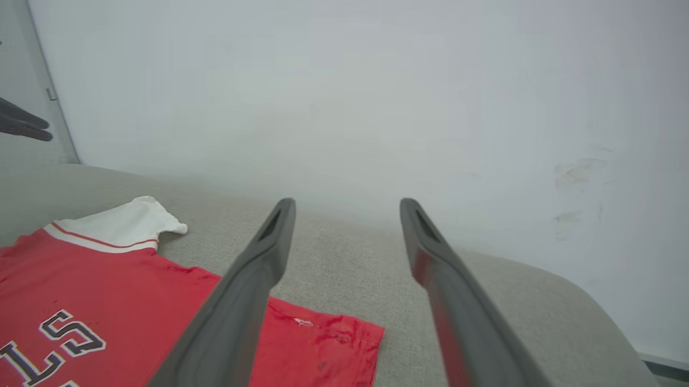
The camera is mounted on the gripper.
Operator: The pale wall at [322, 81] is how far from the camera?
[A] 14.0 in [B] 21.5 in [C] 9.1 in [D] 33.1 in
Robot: B
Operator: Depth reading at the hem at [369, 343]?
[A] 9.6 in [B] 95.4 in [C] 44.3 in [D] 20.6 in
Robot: A
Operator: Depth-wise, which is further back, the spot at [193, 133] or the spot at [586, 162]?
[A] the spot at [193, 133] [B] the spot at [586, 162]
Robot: A
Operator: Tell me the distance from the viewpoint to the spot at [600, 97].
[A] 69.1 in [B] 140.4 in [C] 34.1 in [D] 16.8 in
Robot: D
